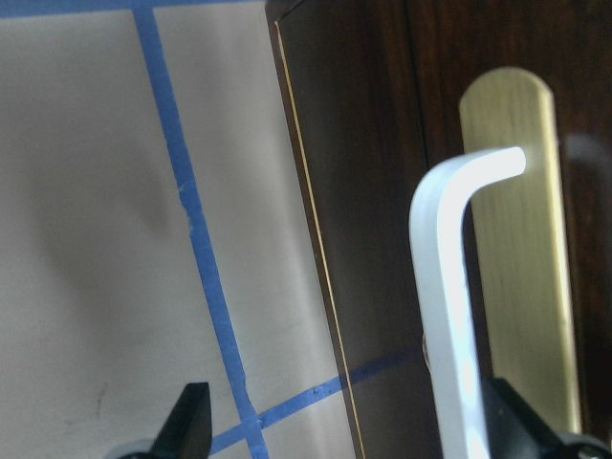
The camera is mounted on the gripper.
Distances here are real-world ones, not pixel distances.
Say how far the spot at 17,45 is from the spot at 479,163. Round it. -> It's about 21cm.
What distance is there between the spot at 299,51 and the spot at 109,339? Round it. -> roughly 18cm
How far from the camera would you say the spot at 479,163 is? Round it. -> The depth is 11cm.
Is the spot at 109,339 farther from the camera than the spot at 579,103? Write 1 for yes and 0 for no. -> 1
